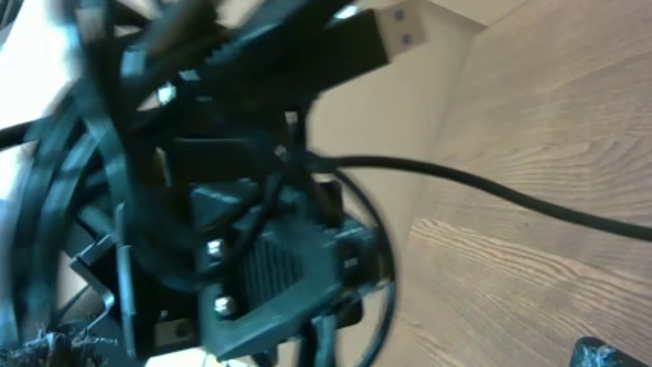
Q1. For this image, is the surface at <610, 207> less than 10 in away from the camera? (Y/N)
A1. N.

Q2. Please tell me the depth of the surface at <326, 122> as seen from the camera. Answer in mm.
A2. About 978 mm from the camera.

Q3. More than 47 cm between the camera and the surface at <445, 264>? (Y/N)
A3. Y.

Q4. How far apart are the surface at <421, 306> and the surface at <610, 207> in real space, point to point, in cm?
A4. About 41.0 cm, straight-line.

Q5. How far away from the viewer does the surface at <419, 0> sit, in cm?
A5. The depth is 98.1 cm.

